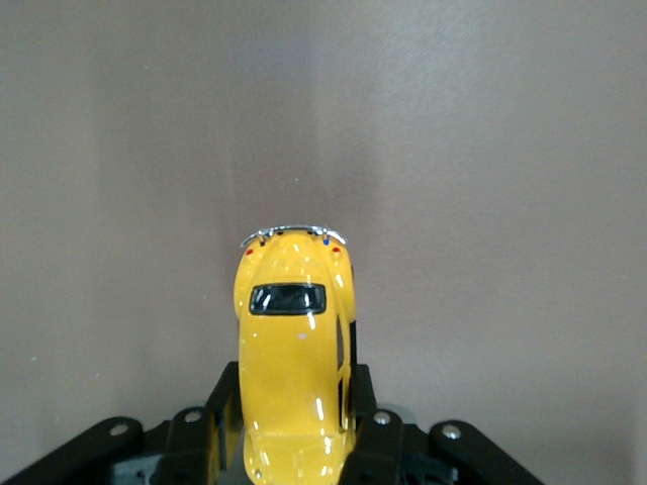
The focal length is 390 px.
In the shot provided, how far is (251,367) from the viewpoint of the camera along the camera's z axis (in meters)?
0.132

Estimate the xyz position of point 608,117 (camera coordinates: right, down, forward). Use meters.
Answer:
(0.135, -0.061, 0.186)

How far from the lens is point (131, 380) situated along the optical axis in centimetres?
20.6

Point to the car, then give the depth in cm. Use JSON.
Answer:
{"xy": [295, 345], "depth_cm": 13.0}

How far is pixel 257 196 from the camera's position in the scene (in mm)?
194

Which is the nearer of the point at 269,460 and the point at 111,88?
the point at 269,460

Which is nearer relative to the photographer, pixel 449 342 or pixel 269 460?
pixel 269 460

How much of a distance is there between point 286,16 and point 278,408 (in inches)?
6.76

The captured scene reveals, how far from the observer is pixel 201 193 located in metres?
0.194

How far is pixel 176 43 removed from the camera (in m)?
0.187

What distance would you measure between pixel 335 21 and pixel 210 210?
4.27 inches

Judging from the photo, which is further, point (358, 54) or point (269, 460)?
point (358, 54)

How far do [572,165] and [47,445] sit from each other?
1.016 ft

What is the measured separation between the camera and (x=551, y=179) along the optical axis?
189mm

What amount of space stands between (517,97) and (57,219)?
236mm

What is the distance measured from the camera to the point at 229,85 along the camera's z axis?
18.8 centimetres

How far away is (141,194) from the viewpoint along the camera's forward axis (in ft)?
0.639

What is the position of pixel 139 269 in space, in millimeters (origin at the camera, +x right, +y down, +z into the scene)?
(-96, 13, 199)
